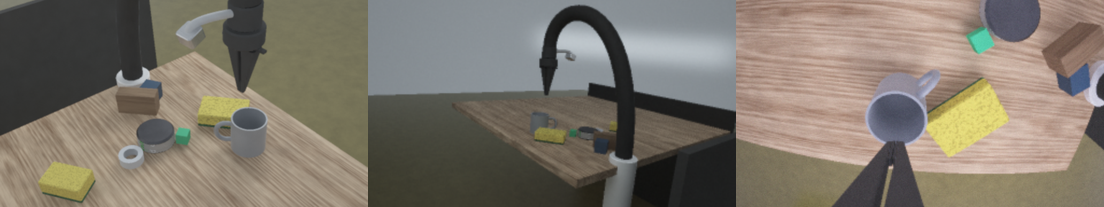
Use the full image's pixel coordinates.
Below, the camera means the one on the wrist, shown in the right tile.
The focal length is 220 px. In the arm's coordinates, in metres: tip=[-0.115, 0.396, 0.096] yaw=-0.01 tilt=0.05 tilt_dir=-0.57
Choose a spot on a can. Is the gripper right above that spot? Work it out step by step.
Can: at (1009, 11)
Going straight down, the gripper lands at: (904, 85)
Gap right in the image ≈ 0.140 m
Gap up in the image ≈ 0.111 m
Image right, in the arm's axes = (cos(yaw), sin(yaw)) = (cos(-0.01), sin(-0.01)) = (1.000, -0.010)
Image up, in the arm's axes = (-sin(yaw), cos(yaw)) = (0.010, 1.000)
Move = gap right · image right + gap up · image up = 0.140 · (1.000, -0.010) + 0.111 · (0.010, 1.000) = (0.141, 0.110) m
Goal = tip + move = (-0.115, 0.396) + (0.141, 0.110) = (0.026, 0.506) m
Distance to move = √(0.141² + 0.110²) = 0.179 m
Lined up (within 0.02 m)? 0.179 ≥ 0.02, so no
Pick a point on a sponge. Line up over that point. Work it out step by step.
Sponge: at (966, 117)
Going straight down, the gripper lands at: (904, 85)
Gap right in the image ≈ 0.089 m
Gap up in the image ≈ -0.040 m
Image right, in the arm's axes = (cos(yaw), sin(yaw)) = (cos(-0.01), sin(-0.01)) = (1.000, -0.010)
Image up, in the arm's axes = (-sin(yaw), cos(yaw)) = (0.010, 1.000)
Move = gap right · image right + gap up · image up = 0.089 · (1.000, -0.010) + (-0.040) · (0.010, 1.000) = (0.089, -0.041) m
Goal = tip + move = (-0.115, 0.396) + (0.089, -0.041) = (-0.026, 0.355) m
Distance to move = √(0.089² + (-0.041)²) = 0.098 m
Lined up already (within 0.02 m)? 0.098 ≥ 0.02, so no
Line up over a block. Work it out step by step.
Block: at (980, 40)
Going straight down, the gripper lands at: (904, 85)
Gap right in the image ≈ 0.103 m
Gap up in the image ≈ 0.070 m
Image right, in the arm's axes = (cos(yaw), sin(yaw)) = (cos(-0.01), sin(-0.01)) = (1.000, -0.010)
Image up, in the arm's axes = (-sin(yaw), cos(yaw)) = (0.010, 1.000)
Move = gap right · image right + gap up · image up = 0.103 · (1.000, -0.010) + 0.070 · (0.010, 1.000) = (0.104, 0.069) m
Goal = tip + move = (-0.115, 0.396) + (0.104, 0.069) = (-0.011, 0.465) m
Distance to move = √(0.104² + 0.069²) = 0.125 m
Lined up already (within 0.02 m)? 0.125 ≥ 0.02, so no
